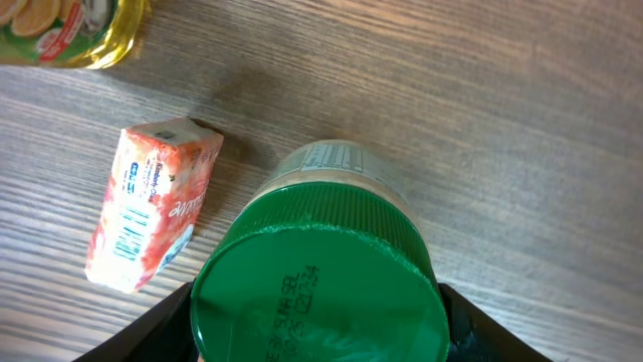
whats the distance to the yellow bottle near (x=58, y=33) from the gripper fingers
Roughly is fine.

5 inches

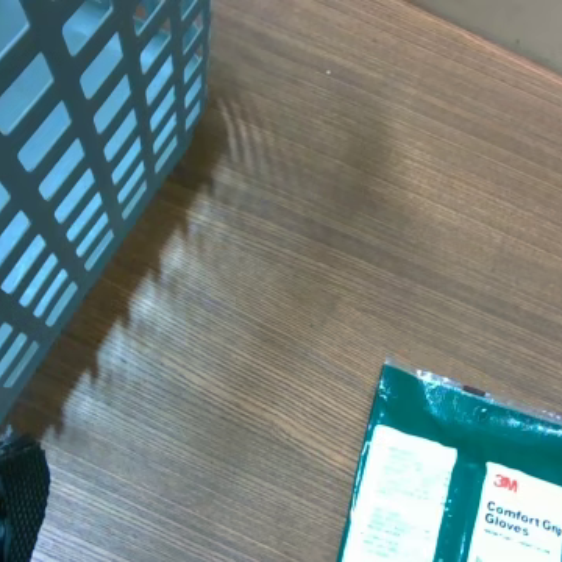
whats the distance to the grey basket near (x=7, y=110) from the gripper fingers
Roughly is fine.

6 inches

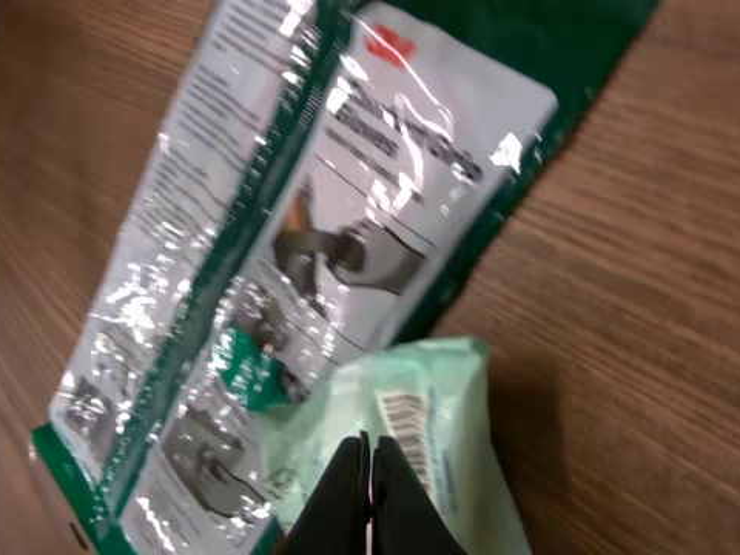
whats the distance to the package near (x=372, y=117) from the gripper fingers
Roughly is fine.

4 inches

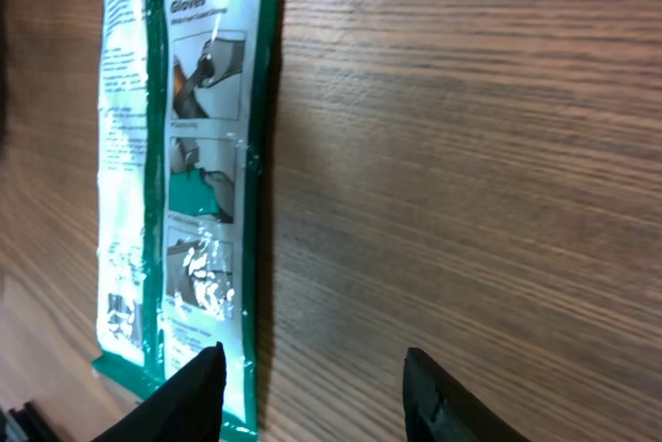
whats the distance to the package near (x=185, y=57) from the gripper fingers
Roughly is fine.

6 inches

